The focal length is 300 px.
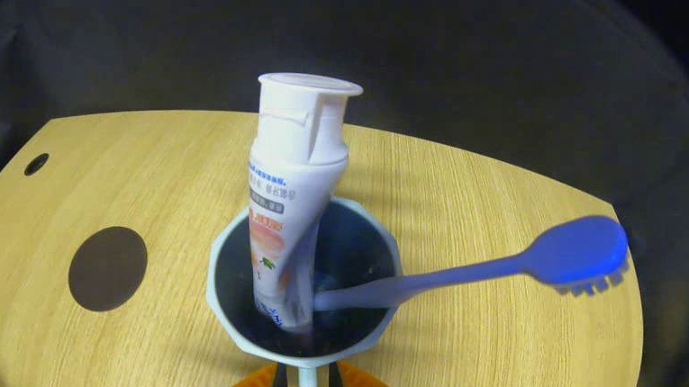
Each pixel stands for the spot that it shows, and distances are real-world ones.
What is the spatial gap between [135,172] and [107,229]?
0.091 meters

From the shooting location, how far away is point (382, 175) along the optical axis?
32.4cm

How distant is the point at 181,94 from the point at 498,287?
0.491 meters

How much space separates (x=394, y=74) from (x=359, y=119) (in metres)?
0.091

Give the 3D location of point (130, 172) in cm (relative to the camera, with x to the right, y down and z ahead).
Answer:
(-25.6, -4.1, 28.1)

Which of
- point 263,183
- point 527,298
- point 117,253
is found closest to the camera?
point 263,183

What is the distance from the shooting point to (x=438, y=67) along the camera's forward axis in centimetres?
28.3

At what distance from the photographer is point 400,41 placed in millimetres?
263

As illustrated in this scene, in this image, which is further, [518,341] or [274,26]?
[274,26]

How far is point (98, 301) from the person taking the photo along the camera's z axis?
6.85 inches

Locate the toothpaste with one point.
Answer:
(292, 194)

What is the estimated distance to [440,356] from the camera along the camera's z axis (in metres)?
0.199

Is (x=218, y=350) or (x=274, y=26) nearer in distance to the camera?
(x=218, y=350)

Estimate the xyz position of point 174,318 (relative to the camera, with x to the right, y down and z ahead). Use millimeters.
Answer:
(-135, 110, 181)

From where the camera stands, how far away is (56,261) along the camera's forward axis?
18.8cm

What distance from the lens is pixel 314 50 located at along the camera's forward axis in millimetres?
291

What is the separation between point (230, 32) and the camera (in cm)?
26.9

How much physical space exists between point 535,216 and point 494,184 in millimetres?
76
